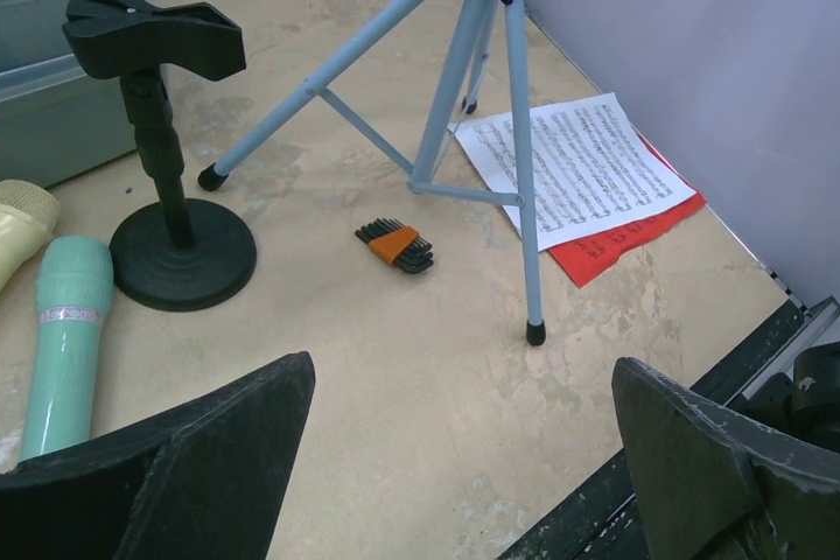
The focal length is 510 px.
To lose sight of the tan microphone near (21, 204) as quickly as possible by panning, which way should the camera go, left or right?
right
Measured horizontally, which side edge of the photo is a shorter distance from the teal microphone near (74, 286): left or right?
left
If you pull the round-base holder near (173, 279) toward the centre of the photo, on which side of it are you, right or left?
right
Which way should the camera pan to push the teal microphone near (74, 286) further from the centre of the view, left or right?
right
